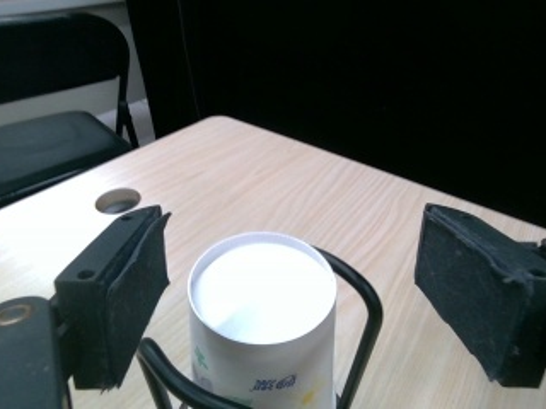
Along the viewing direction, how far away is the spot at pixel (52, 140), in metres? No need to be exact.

0.99

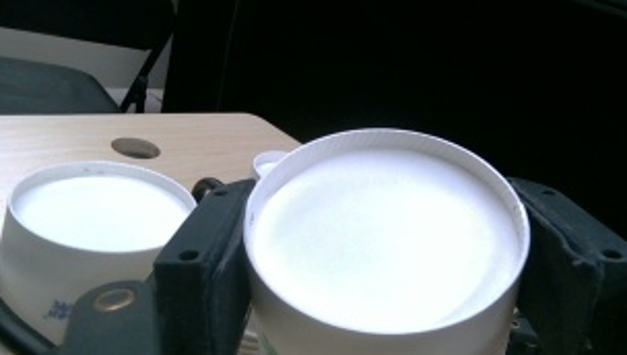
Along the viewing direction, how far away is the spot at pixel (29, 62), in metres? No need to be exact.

1.18

